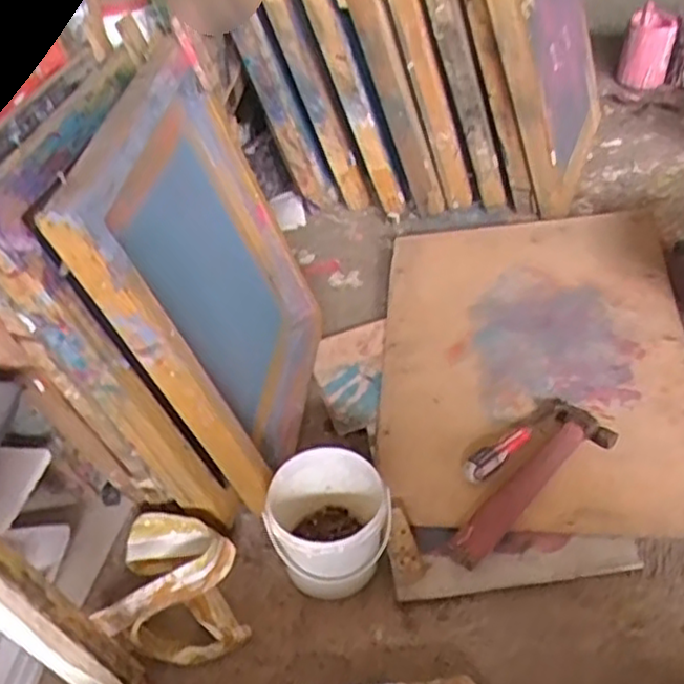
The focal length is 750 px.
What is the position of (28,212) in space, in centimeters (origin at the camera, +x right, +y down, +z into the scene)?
(-27.0, -11.2, 64.6)

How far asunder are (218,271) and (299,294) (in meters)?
0.156

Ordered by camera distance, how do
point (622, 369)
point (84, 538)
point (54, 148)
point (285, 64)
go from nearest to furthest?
point (54, 148), point (84, 538), point (622, 369), point (285, 64)

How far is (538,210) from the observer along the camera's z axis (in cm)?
120.7

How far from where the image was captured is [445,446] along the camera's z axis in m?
0.922

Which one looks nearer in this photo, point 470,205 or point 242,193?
point 242,193

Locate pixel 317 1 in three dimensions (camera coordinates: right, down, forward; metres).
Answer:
(-0.034, -0.475, 1.042)

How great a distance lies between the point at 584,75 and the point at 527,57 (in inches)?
10.63

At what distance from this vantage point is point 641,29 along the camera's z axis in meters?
1.492

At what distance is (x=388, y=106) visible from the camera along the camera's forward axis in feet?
3.634

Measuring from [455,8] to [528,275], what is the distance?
0.391m

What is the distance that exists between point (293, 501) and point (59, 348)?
0.304m

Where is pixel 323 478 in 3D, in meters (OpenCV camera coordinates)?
(-0.021, 0.154, 0.846)

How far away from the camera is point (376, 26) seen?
1.054 metres

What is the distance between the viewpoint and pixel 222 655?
0.756 meters

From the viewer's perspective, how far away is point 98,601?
2.752ft

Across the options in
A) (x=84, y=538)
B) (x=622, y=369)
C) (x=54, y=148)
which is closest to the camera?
(x=54, y=148)

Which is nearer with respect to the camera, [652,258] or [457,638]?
[457,638]

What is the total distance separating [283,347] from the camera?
1029 millimetres

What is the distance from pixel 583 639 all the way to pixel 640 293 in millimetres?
519

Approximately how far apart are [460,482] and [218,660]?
0.330 metres

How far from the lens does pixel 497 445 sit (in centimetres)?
90.4

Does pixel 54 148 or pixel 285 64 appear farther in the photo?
pixel 285 64
